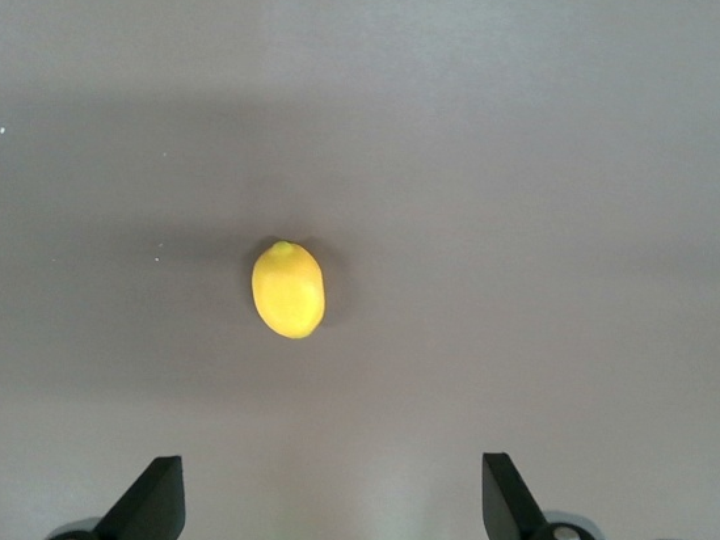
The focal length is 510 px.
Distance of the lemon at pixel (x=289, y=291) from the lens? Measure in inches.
17 inches

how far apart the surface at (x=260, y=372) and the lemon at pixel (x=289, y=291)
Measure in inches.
5 inches

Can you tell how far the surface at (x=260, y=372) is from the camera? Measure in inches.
20 inches

